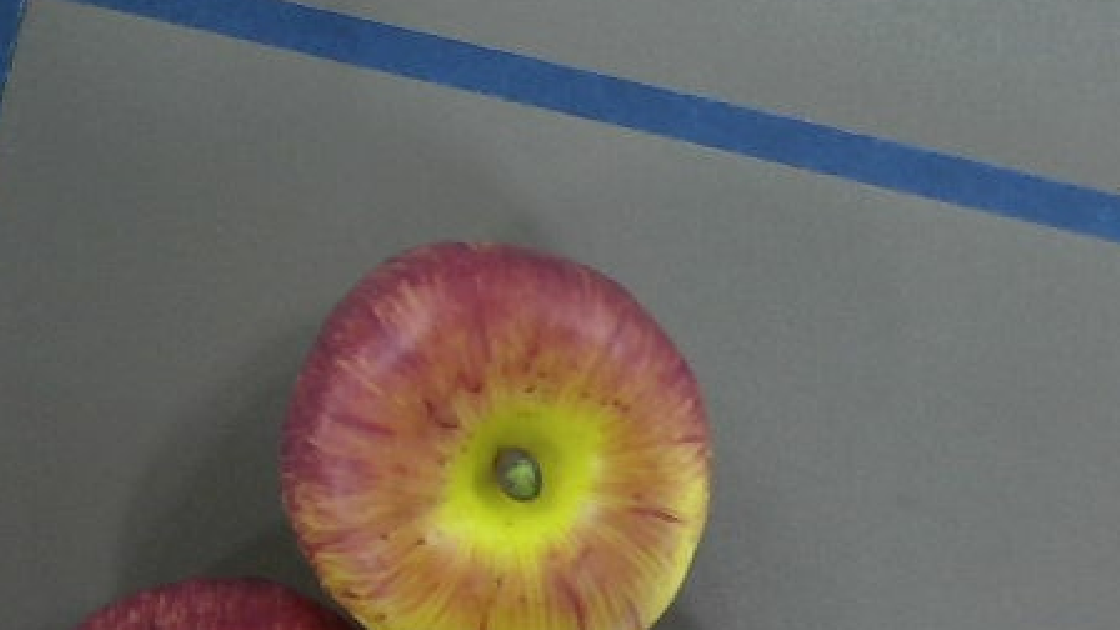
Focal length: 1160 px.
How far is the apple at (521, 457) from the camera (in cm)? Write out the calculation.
Physical size ~ 6.6 cm
Opposite edges: (283, 457), (708, 457)
Size in pixels = 708 - 283 = 425 px
Distance = focal length * physical size / size in pixels = 1160 * 6.6 / 425 = 18.0 cm
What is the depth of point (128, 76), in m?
0.235
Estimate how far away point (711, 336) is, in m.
0.239
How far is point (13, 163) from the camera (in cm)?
23.3
